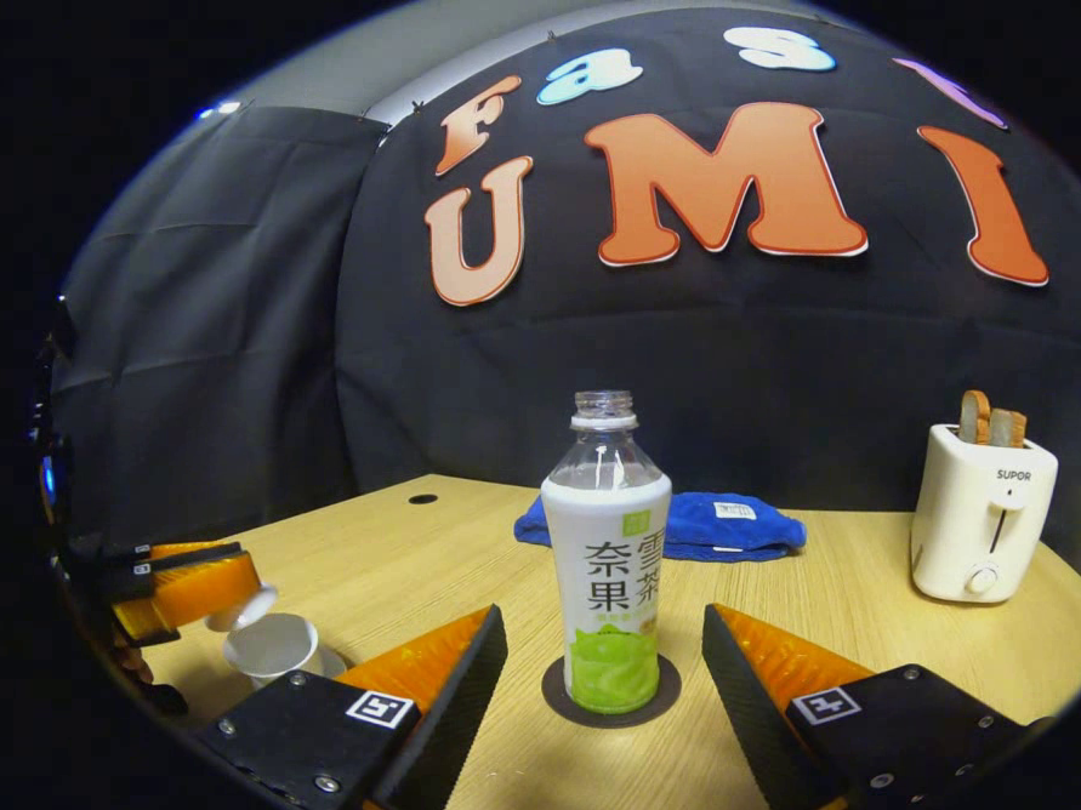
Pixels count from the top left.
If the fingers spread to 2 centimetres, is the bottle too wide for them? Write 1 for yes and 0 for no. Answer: 1
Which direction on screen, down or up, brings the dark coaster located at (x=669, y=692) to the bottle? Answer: Up
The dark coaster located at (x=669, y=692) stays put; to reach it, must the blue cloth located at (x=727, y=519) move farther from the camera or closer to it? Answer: Closer
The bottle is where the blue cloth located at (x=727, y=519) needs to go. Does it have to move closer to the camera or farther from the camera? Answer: Closer
